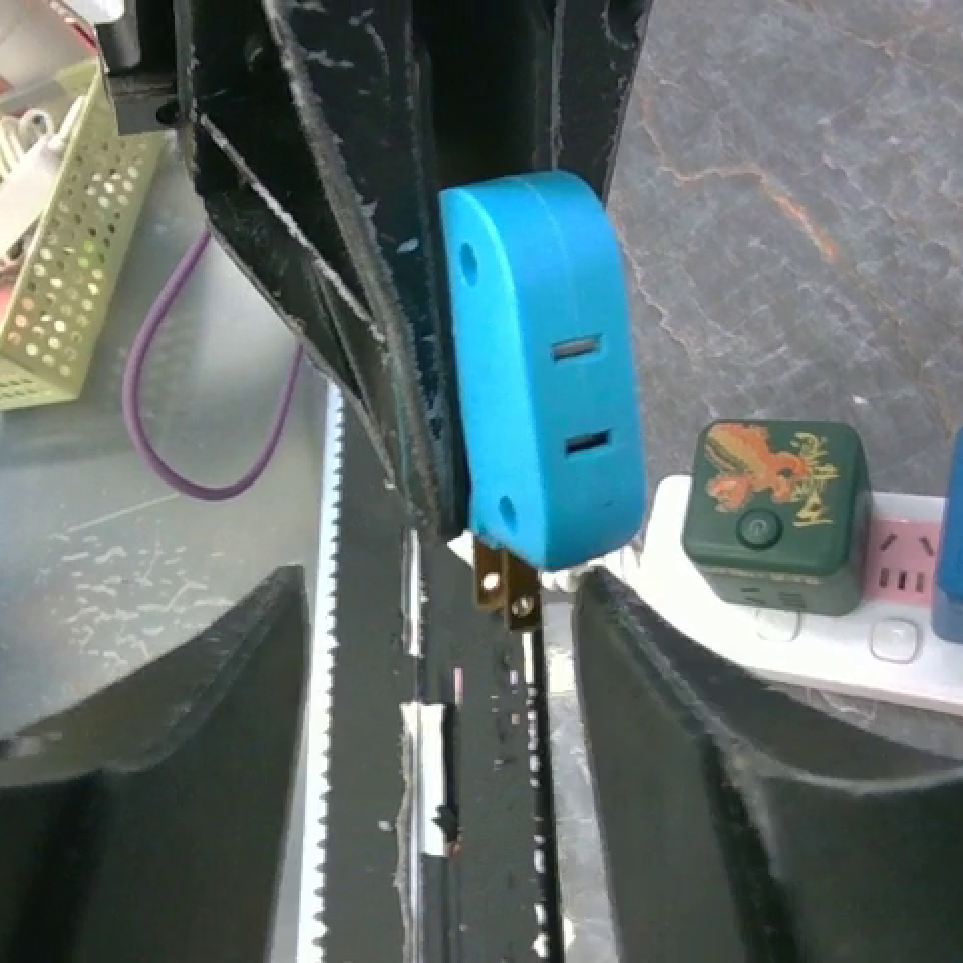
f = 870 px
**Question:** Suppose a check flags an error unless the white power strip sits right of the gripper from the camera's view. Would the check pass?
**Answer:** Yes

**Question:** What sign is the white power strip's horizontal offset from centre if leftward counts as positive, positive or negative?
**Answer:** Negative

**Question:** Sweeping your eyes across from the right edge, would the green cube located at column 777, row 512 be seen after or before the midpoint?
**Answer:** Before

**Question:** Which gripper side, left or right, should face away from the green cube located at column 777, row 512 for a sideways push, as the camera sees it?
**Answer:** Left

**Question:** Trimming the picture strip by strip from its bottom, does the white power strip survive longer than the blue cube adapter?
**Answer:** No

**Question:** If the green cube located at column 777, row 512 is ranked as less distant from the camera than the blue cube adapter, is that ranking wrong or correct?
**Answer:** Wrong

